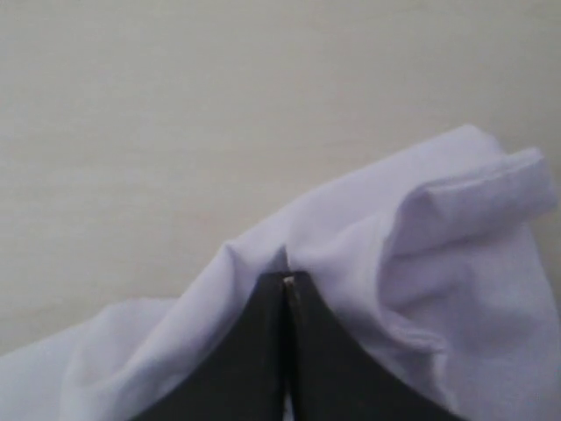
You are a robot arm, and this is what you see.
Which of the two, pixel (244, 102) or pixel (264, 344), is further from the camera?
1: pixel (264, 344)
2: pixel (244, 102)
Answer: 2
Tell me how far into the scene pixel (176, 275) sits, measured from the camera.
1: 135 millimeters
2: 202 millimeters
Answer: 1
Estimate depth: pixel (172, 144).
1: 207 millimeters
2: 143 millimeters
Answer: 2
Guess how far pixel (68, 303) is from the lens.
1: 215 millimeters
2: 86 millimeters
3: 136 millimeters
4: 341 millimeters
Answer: 3
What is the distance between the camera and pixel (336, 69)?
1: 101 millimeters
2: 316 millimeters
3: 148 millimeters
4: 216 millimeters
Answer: 3
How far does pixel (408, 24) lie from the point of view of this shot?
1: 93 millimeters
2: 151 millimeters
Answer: 2
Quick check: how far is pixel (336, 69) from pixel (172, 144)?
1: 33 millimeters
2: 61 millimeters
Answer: 2
